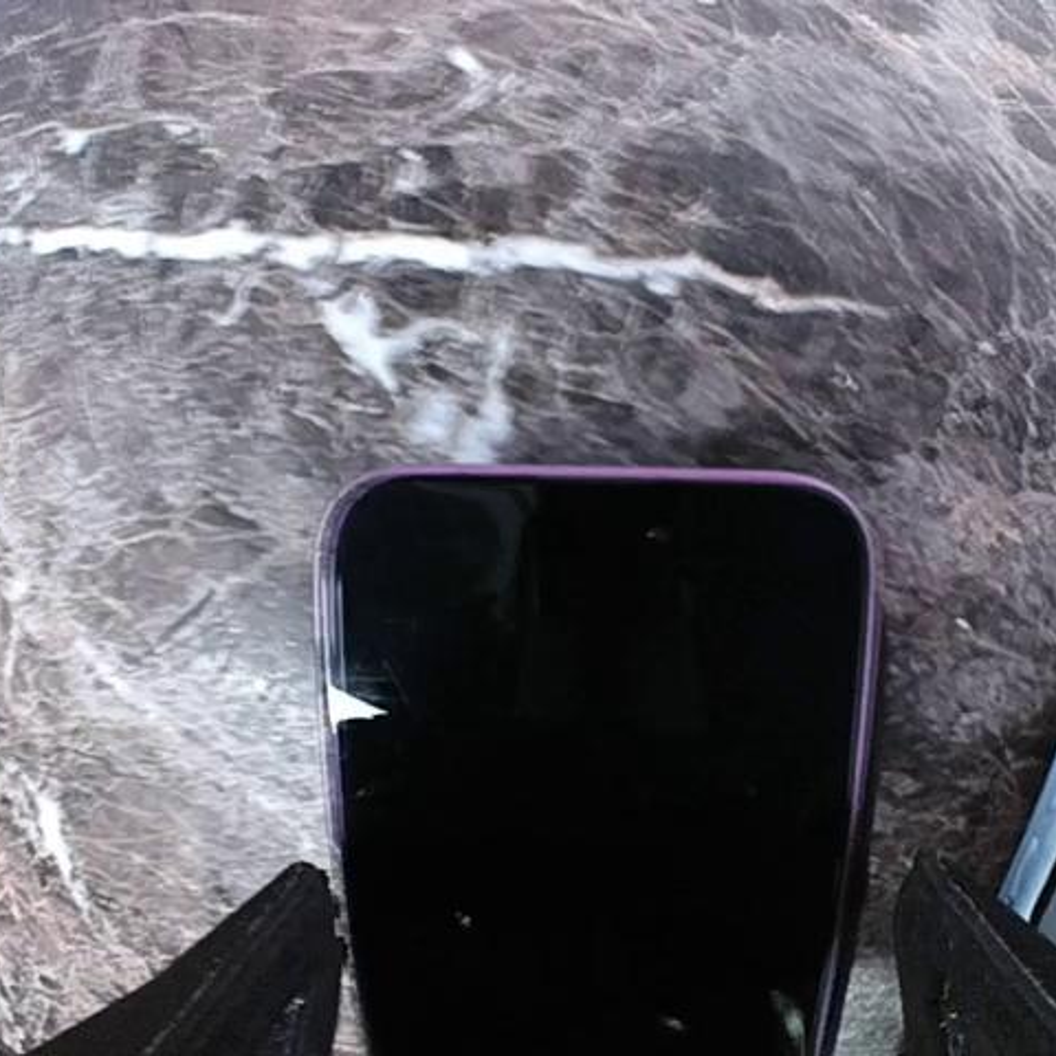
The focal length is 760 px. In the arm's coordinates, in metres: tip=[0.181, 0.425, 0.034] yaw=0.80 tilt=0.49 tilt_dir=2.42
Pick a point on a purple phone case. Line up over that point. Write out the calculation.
Purple phone case: at (595, 476)
Spot straight below the gripper: (621, 901)
Offset right in the picture ≈ -0.003 m
Offset up in the picture ≈ 0.059 m
Picture right, in the arm's axes = (cos(yaw), sin(yaw)) = (cos(0.80), sin(0.80)) = (0.697, 0.717)
Picture up, in the arm's axes = (-sin(yaw), cos(yaw)) = (-0.717, 0.697)
Move = offset right × picture right + offset up × picture up = -0.003 × (0.697, 0.717) + 0.059 × (-0.717, 0.697) = (-0.044, 0.039) m
Target = tip + move = (0.181, 0.425) + (-0.044, 0.039) = (0.137, 0.464) m
Length of the move = √((-0.044)² + 0.039²) = 0.059 m
Lined up already (within 0.02 m)? 0.059 ≥ 0.02, so no
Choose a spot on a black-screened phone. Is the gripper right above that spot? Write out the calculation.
Black-screened phone: at (595, 751)
Spot straight below the gripper: (621, 901)
Offset right in the picture ≈ -0.004 m
Offset up in the picture ≈ 0.023 m
Picture right, in the arm's axes = (cos(yaw), sin(yaw)) = (cos(0.80), sin(0.80)) = (0.697, 0.717)
Picture up, in the arm's axes = (-sin(yaw), cos(yaw)) = (-0.717, 0.697)
Move = offset right × picture right + offset up × picture up = -0.004 × (0.697, 0.717) + 0.023 × (-0.717, 0.697) = (-0.019, 0.013) m
Target = tip + move = (0.181, 0.425) + (-0.019, 0.013) = (0.162, 0.438) m
Length of the move = √((-0.019)² + 0.013²) = 0.023 m
Lined up (within 0.02 m)? 0.023 ≥ 0.02, so no
